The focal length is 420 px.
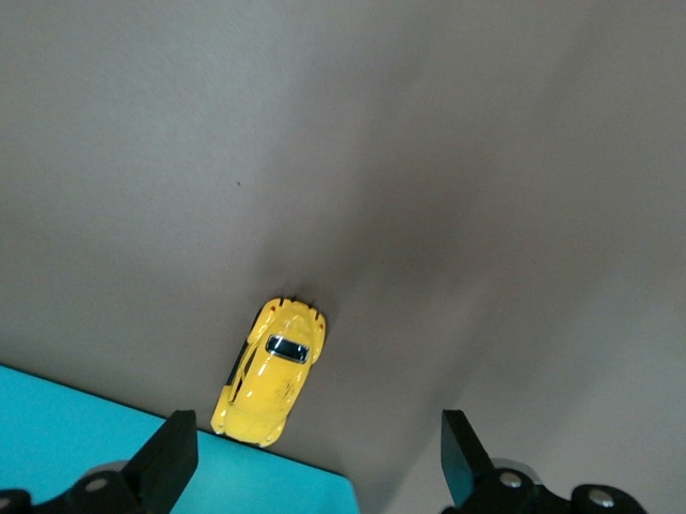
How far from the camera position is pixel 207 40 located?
0.720 ft

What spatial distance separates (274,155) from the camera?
9.53 inches

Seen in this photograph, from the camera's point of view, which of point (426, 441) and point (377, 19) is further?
point (426, 441)

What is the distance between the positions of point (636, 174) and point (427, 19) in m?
0.171

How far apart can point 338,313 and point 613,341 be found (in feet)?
0.699

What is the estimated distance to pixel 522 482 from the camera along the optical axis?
101mm

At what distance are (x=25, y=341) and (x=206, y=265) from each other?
0.125 m

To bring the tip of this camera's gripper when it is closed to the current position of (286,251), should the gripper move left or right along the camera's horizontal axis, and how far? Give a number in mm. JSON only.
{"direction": "left", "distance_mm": 27}

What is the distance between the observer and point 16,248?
0.241 metres

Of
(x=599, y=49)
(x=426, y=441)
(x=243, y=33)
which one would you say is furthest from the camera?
(x=426, y=441)

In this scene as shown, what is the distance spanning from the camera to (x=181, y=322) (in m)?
0.268

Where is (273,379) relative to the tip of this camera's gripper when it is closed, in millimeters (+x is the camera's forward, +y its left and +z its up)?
(84, 33, -8)

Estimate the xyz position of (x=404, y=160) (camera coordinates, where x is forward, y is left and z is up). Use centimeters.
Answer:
(25.2, -3.5, 6.2)

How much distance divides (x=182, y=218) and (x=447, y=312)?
0.600ft

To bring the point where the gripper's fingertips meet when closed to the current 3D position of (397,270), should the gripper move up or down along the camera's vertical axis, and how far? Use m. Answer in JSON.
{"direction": "up", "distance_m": 0.056}

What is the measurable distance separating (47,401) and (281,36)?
10.07 inches

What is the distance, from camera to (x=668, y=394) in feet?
1.104

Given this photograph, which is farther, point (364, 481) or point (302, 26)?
point (364, 481)

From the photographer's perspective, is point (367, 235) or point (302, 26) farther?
point (367, 235)

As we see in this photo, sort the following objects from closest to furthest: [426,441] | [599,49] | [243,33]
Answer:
[243,33] → [599,49] → [426,441]

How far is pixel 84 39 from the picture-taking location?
0.698 feet

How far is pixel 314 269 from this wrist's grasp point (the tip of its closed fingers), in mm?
118

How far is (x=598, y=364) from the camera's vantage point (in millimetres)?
319

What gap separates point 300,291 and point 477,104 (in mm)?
158

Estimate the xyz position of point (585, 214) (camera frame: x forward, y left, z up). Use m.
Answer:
(0.277, -0.161, 0.032)

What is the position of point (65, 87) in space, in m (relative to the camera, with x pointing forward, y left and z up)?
(0.219, 0.149, 0.093)

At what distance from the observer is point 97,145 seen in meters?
0.229
